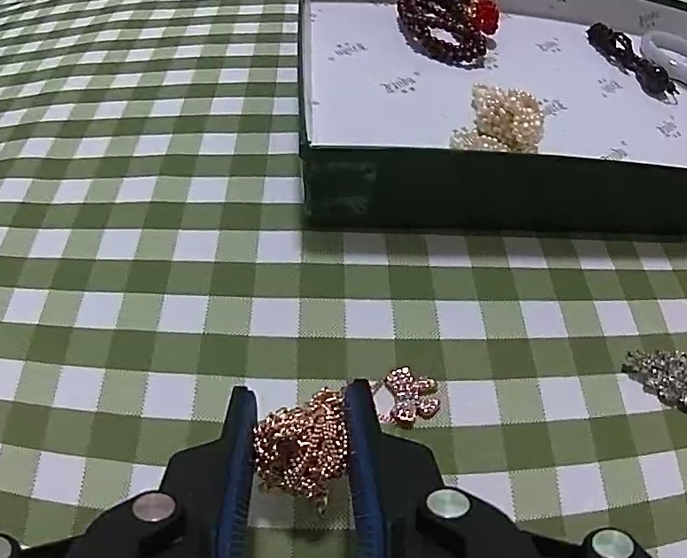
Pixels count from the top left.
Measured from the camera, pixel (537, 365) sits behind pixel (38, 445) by 2.7 cm.
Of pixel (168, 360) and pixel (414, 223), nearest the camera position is pixel (168, 360).
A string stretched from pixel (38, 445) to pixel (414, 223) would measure 14.1 cm.
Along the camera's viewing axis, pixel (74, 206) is 19.1 cm out.
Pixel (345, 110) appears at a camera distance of 23.2 cm.
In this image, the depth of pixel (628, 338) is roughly 16.5 cm.
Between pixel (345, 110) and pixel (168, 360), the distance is 13.7 cm.
